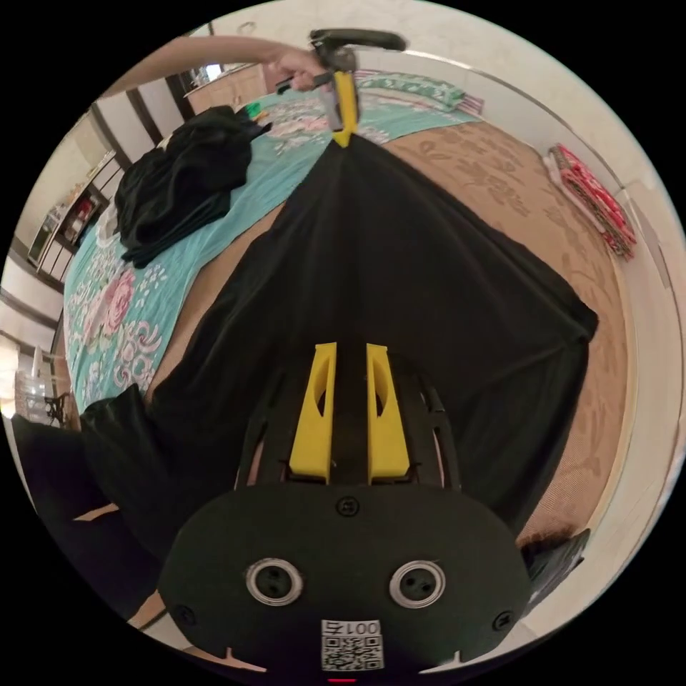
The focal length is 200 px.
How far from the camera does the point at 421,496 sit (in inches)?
1.79

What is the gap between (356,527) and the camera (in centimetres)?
3.9

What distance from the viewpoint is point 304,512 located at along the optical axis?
42 millimetres

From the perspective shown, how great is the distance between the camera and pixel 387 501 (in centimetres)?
4.5

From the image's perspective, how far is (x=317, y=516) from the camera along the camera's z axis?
4.2cm

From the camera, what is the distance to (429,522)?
0.039 metres

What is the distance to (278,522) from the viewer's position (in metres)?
0.040

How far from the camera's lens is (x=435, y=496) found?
4.5 cm
